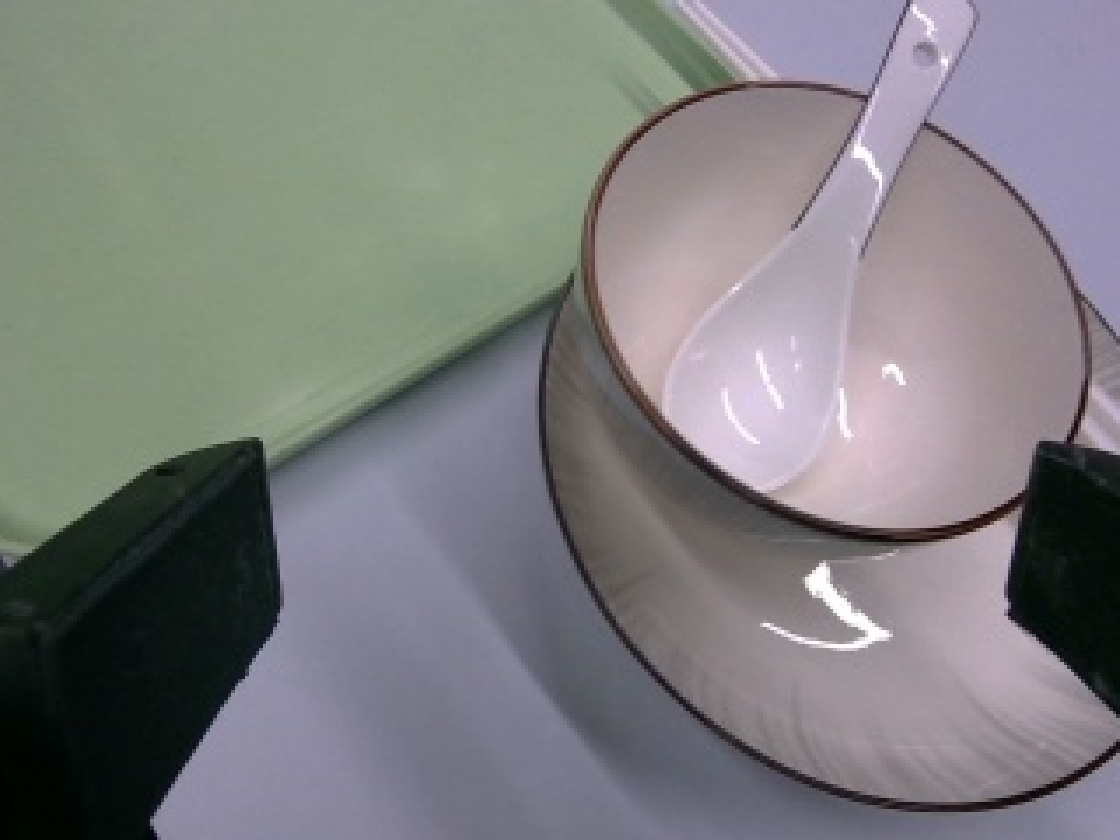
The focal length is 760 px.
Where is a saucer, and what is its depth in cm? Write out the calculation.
Position in the image: (831, 642)
Endpoints: (547, 470), (1115, 750)
Size in pixels = √((1115 - 547)² + (750 - 470)²) = 633 px
True size ≈ 14.9 cm
Depth = focal length × true size / size in pixels = 760 × 14.9 / 633 = 17.9 cm
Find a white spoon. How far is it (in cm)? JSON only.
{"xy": [754, 369], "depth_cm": 19.7}
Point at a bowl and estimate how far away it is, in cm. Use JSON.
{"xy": [967, 341], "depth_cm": 19.7}
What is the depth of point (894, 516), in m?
0.186
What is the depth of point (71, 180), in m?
0.220
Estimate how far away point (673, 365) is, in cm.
19.7
